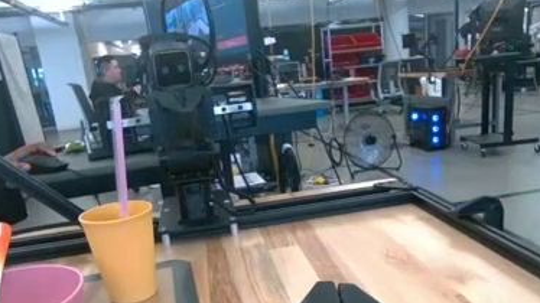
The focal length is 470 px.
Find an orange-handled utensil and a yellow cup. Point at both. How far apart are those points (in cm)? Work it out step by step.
Orange-handled utensil: at (0, 231), depth ≈ 48.7 cm
Yellow cup: at (120, 235), depth ≈ 49.9 cm
Difference in the image plane ≈ 12.2 cm
Depth difference = 49.9 − 48.7 = 1.2 cm
Straight-line distance = √(difference in the image plane² + depth difference²) = √(12.2² + 1.2²) = 12.3 cm
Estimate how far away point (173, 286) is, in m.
0.571
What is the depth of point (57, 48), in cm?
432.3
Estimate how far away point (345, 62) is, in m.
5.047
